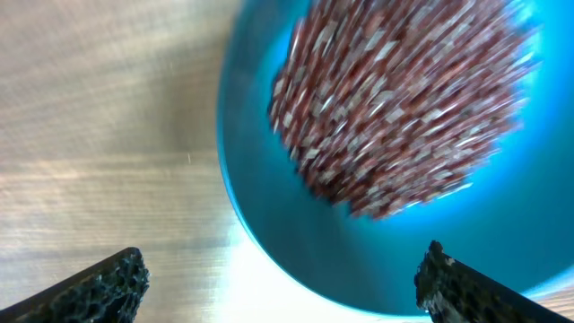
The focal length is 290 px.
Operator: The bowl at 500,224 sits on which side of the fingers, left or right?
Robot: The bowl at 500,224? right.
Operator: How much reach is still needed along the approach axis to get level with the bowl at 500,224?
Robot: Close to 1.8 in.
